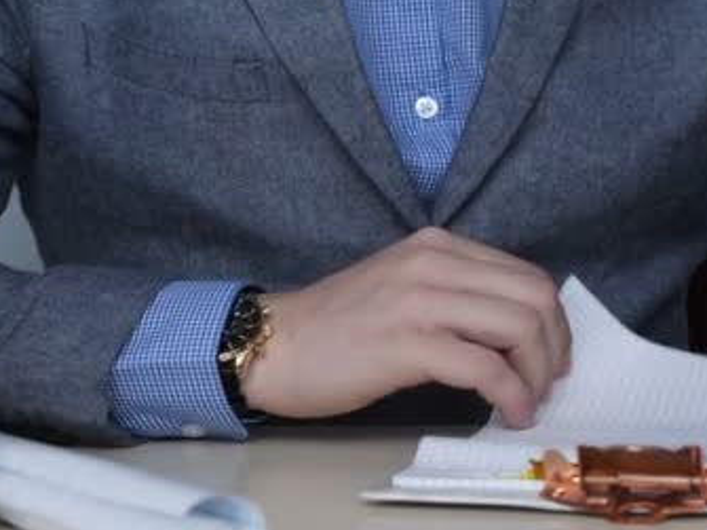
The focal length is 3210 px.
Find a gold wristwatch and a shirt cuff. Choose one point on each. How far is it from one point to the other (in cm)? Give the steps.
Gold wristwatch: at (243, 347), depth ≈ 155.2 cm
Shirt cuff: at (178, 366), depth ≈ 153.6 cm
Gap in the image plane ≈ 3.2 cm
Depth gap = 155.2 - 153.6 = 1.6 cm
Distance = sqrt(gap in the image plane^2 + depth gap^2) = sqrt(3.2^2 + 1.6^2) = 3.6 cm
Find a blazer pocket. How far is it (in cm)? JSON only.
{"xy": [176, 70], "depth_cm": 176.4}
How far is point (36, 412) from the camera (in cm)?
153.3
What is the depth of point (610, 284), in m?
1.837
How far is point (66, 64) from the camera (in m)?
1.768
